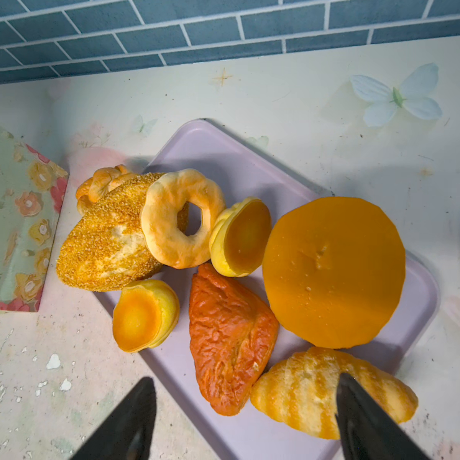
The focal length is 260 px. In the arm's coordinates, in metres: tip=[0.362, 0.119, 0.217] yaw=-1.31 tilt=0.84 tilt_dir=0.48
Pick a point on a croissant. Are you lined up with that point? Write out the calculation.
Croissant: at (293, 393)
Going straight down, the gripper lands at: (283, 356)
Offset right in the picture ≈ 0.010 m
Offset up in the picture ≈ -0.026 m
Picture right, in the arm's axes = (cos(yaw), sin(yaw)) = (cos(-1.31), sin(-1.31)) = (0.258, -0.966)
Picture up, in the arm's axes = (-sin(yaw), cos(yaw)) = (0.966, 0.258)
Move = offset right * picture right + offset up * picture up = 0.010 * (0.258, -0.966) + (-0.026) * (0.966, 0.258) = (-0.023, -0.016) m
Target = tip + move = (0.362, 0.119) + (-0.023, -0.016) = (0.339, 0.103) m
Distance to move = sqrt((-0.023)^2 + (-0.016)^2) = 0.028 m
Lined up (within 0.02 m)? 0.028 >= 0.02, so no
